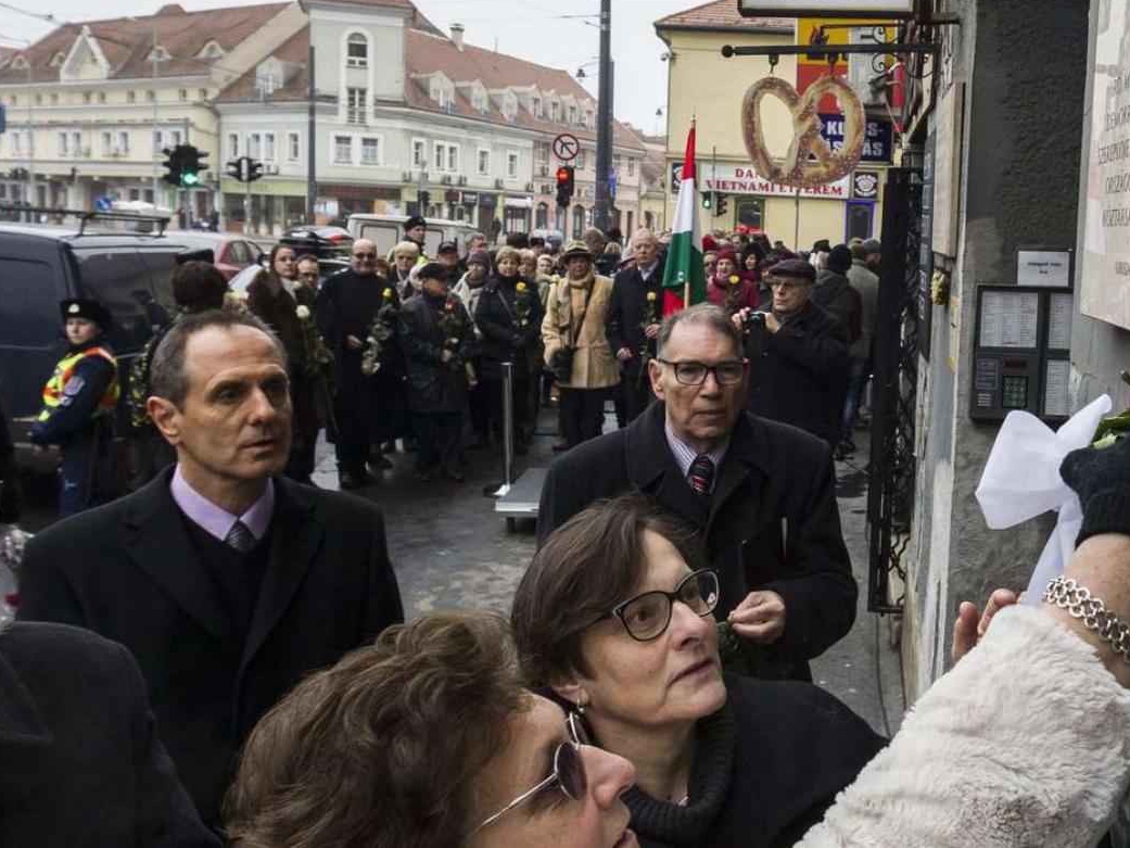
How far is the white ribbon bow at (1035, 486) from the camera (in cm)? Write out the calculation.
Edge pixels: (1095, 399), (1039, 601)
True size ≈ 28.8 cm
Size in the image = √((1095 − 1039)² + (601 − 399)²) = 210 px
Focal length ≈ 1270 px
Distance from the camera = focal length × true size / size in the image = 1270 × 28.8 / 210 = 174.2 cm
